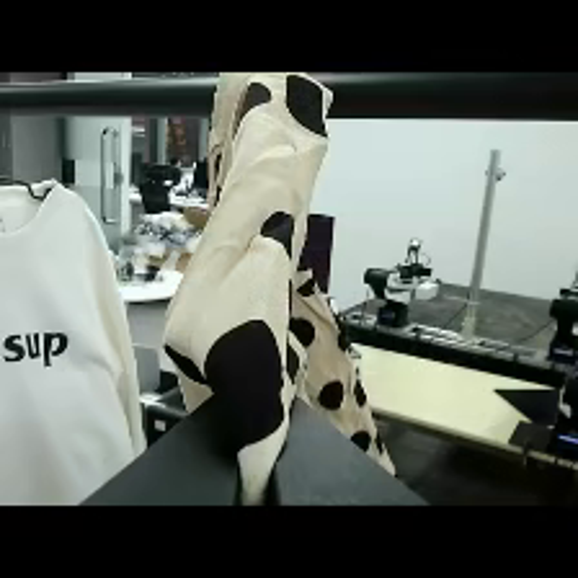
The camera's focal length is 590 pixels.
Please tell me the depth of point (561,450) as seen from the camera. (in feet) 5.4 ft.
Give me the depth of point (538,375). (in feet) 7.5 ft.
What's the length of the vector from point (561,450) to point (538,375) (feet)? 2.3 ft.
